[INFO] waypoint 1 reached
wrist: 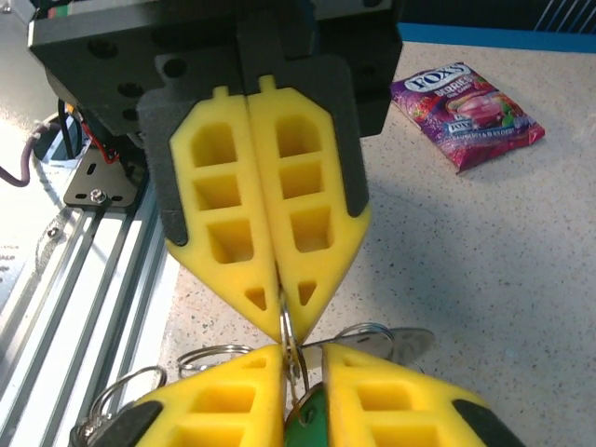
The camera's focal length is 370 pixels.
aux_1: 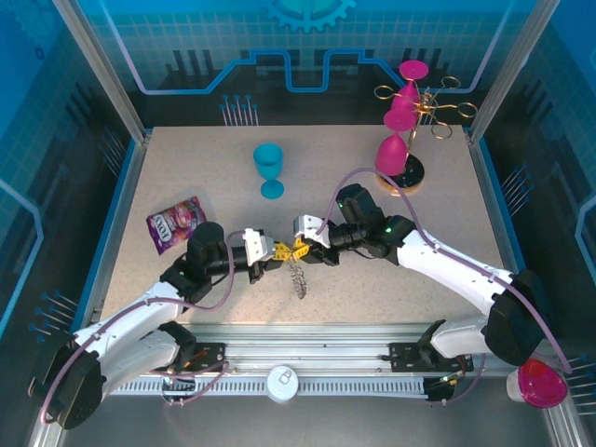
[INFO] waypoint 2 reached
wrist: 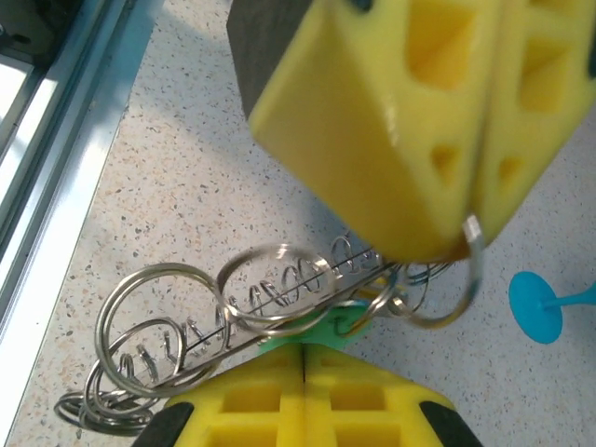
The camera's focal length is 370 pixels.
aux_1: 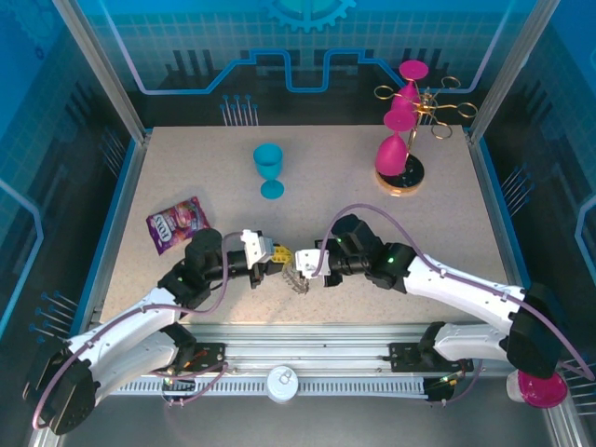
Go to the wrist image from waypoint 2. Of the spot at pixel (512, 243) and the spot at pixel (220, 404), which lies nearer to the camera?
The spot at pixel (220, 404)
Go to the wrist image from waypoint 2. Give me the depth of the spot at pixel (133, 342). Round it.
22 cm
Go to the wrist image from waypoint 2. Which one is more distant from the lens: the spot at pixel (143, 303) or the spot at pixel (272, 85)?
The spot at pixel (143, 303)
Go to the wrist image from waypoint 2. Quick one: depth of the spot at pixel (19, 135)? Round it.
24 cm
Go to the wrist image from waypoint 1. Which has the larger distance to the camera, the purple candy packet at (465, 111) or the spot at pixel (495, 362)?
The purple candy packet at (465, 111)
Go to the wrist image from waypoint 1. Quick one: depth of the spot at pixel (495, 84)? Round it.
50 cm
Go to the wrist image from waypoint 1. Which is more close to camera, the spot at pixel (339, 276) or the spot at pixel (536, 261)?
The spot at pixel (339, 276)
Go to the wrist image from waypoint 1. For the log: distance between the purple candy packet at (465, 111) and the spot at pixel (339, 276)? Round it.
39 cm
